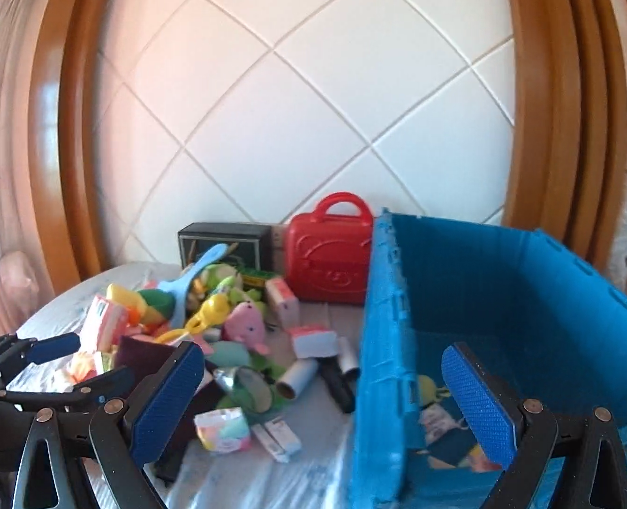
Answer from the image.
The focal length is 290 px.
Query: Relative to the camera, is the spot at (457, 63) farther off than the spot at (272, 385)?
[a] No
[b] Yes
Result: [b]
Query: How far into the scene is the spot at (488, 202), counting from the camera?
[a] 22.0 cm
[b] 77.6 cm
[c] 41.3 cm
[d] 145.9 cm
Result: [b]
Query: Check whether the distance from the camera to the spot at (493, 282) exceeds 100 cm.
[a] No
[b] Yes
Result: [a]
Query: Which one is deeper in the image, the spot at (270, 304) or the spot at (108, 387)?
[a] the spot at (270, 304)
[b] the spot at (108, 387)
Result: [a]
Query: What's the distance from my viewpoint to the spot at (445, 286)?
[a] 62.1 cm
[b] 35.3 cm
Result: [a]
Query: how far apart the spot at (488, 202) and the spot at (108, 387)
[a] 63.7 cm
[b] 42.0 cm
[c] 96.4 cm
Result: [c]
